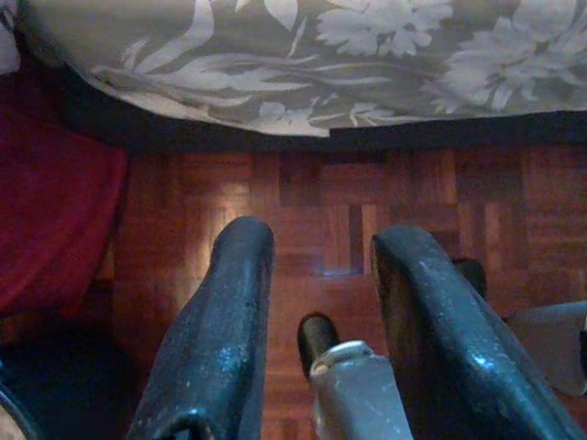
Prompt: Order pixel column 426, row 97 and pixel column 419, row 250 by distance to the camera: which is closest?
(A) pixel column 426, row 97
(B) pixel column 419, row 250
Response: (B) pixel column 419, row 250

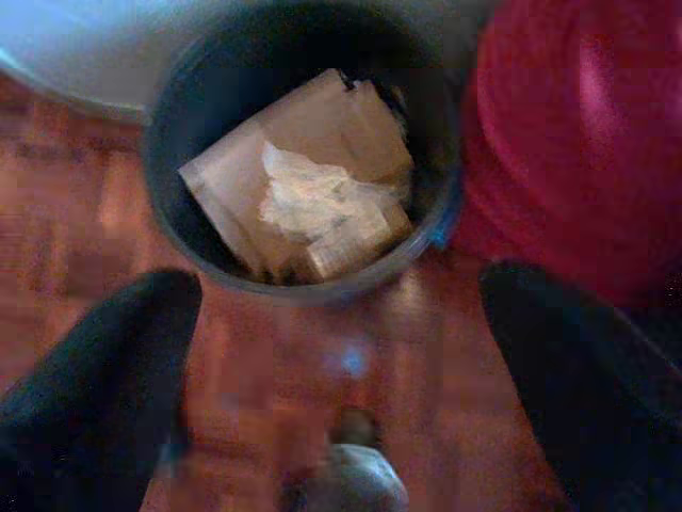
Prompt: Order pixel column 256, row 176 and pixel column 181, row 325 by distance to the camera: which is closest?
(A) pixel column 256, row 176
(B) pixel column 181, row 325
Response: (B) pixel column 181, row 325

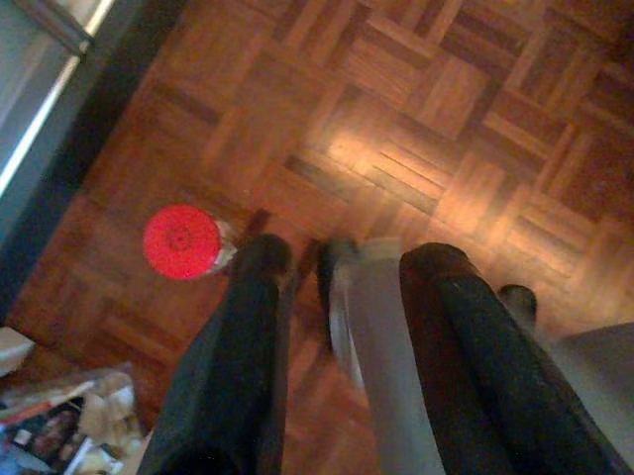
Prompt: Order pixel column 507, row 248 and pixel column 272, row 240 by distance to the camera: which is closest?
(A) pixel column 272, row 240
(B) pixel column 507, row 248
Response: (A) pixel column 272, row 240

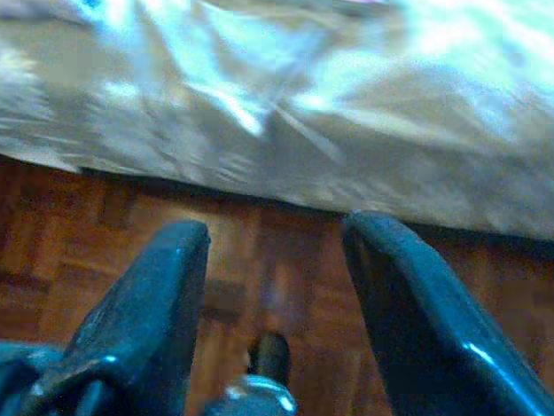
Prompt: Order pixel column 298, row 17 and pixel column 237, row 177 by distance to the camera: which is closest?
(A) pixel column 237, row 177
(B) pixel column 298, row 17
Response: (B) pixel column 298, row 17

